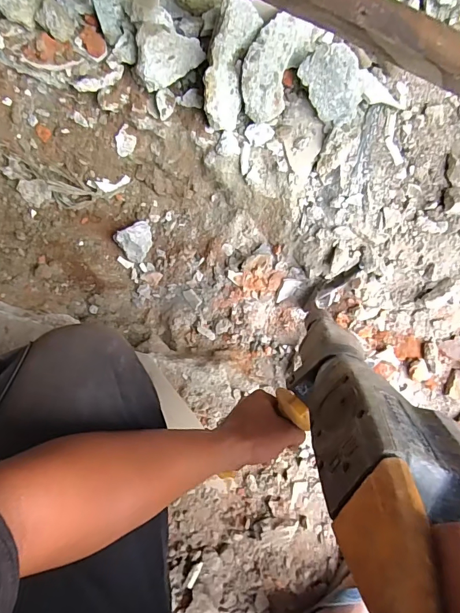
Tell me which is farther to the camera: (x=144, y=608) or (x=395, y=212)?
(x=395, y=212)

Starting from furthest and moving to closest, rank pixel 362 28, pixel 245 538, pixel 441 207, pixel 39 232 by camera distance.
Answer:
pixel 39 232, pixel 441 207, pixel 245 538, pixel 362 28

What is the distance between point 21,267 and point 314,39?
62.0cm

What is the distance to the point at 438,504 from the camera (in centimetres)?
25.3

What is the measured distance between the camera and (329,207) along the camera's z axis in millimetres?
674

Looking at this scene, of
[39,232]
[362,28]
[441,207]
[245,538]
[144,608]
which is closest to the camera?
[144,608]

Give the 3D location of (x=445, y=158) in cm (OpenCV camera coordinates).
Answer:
(36.7, -25.2, 67.2)

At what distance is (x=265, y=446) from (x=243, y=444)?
1.04 inches

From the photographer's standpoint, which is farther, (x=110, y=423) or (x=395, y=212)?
(x=395, y=212)

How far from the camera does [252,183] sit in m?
0.674

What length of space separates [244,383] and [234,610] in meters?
0.329

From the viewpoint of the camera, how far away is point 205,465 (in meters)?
0.370

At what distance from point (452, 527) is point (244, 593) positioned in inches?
20.51

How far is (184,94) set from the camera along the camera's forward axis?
612 millimetres

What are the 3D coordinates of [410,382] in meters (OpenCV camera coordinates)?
(0.322, 0.136, 0.709)

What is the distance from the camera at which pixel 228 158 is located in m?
0.647

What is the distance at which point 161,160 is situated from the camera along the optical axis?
2.273ft

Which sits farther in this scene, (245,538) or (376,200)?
(376,200)

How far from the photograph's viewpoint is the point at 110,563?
0.327 metres

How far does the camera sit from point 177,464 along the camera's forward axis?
0.342 m

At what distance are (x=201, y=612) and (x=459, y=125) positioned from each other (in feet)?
2.896

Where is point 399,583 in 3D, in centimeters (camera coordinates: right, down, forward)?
(7.8, 12.7, 18.2)

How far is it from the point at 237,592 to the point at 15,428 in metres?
0.457
